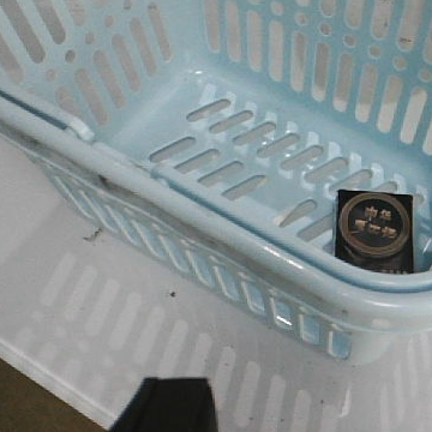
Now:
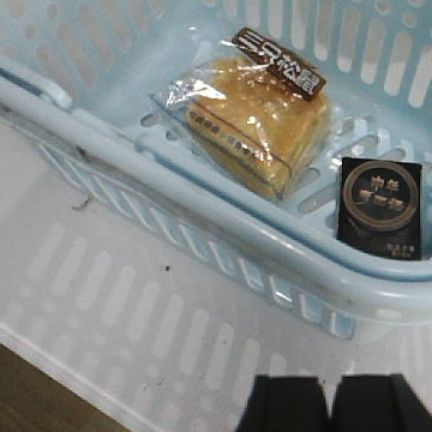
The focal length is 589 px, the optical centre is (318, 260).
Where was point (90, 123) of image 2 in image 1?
[110, 154]
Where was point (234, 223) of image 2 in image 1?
[240, 242]
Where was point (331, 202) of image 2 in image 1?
[328, 231]
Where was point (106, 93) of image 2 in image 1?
[117, 131]
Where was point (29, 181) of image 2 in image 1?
[42, 213]
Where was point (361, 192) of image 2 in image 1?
[356, 222]
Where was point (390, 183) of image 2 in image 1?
[383, 212]
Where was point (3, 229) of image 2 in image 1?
[17, 258]
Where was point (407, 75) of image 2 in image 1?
[398, 113]
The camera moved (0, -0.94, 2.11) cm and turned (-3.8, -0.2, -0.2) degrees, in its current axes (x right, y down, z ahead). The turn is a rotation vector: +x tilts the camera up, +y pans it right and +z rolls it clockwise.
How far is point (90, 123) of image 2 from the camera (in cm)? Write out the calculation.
In image 1: (110, 154)
Lens distortion: small
Without the rotation = (110, 154) rotated by (3.8, 0.2, 0.2) degrees = (110, 113)
Parallax in x = 110 − 90 = 20 px
Pixels from centre = 110 − 318 = -208 px
Depth = (focal length × move right − pixels from centre × move ahead) ÷ parallax = (589 × 0 − (-208) × 2.11) ÷ 20 = (0 − (-438.88)) ÷ 20 = 438.88 ÷ 20 = 21.9 cm
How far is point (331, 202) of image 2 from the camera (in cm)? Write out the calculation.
In image 1: (328, 231)
Lens distortion: small
Without the rotation = (328, 231) rotated by (3.8, 0.2, 0.2) degrees = (330, 192)
Parallax in y = 192 − 202 = -10 px
Pixels from centre = 192 − 260 = -68 px
Depth = (focal length × move down − pixels from centre × move ahead) ÷ parallax = (589 × (-0.94) − (-68) × 2.11) ÷ (-10) = (-553.66 − (-143.48)) ÷ (-10) = -410.18 ÷ (-10) = 41.0 cm
